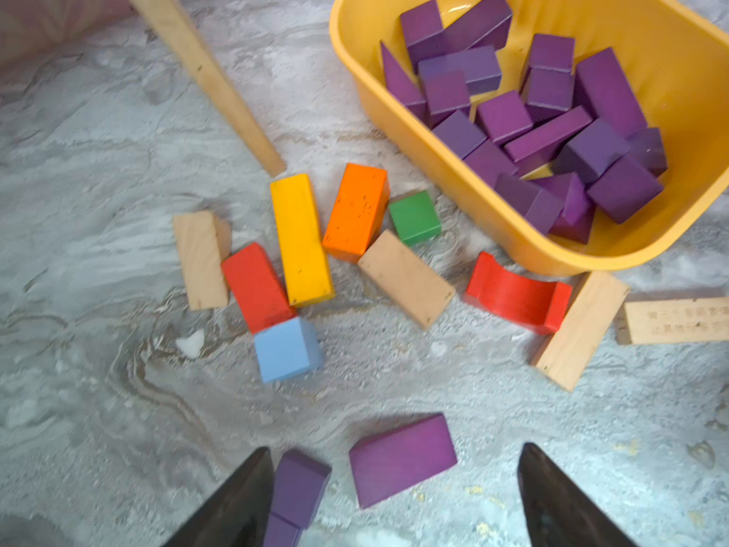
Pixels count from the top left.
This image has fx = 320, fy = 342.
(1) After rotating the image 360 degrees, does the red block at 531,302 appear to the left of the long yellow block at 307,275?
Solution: no
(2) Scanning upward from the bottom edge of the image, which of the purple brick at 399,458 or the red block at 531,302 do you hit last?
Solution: the red block
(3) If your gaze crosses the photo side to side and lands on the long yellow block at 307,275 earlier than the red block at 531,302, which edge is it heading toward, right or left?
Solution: right
